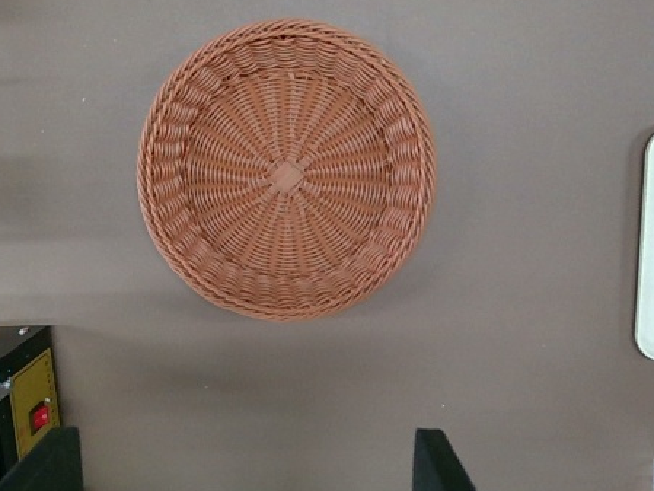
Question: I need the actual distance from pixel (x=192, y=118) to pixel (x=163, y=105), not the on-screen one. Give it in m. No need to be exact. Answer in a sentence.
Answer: A straight line from pixel (x=192, y=118) to pixel (x=163, y=105) would be 0.04 meters long.

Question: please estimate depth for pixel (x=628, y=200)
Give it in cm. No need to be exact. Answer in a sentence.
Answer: Pixel (x=628, y=200) lies at roughly 63 centimeters from the camera.

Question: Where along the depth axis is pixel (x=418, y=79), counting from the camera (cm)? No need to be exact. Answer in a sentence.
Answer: From where the picture was taken, pixel (x=418, y=79) is about 60 centimeters away.

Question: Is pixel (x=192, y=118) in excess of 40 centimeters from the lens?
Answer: Yes.

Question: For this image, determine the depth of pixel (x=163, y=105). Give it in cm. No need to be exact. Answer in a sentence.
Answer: In camera coordinates, pixel (x=163, y=105) has a depth of 54 centimeters.

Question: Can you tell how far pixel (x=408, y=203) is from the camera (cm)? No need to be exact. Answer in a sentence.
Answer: Pixel (x=408, y=203) sits 58 centimeters from the camera.

